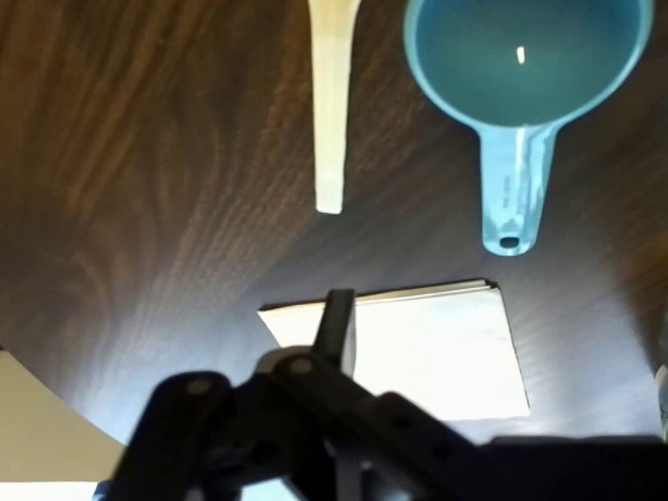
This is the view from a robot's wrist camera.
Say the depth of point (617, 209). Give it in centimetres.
22.0 centimetres.
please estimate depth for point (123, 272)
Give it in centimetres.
29.9 centimetres.
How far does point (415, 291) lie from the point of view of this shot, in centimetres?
27.6 centimetres.
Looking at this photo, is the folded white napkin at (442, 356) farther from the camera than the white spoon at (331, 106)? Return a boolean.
True
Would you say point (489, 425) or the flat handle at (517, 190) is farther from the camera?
Point (489, 425).
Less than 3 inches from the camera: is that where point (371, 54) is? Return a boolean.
False
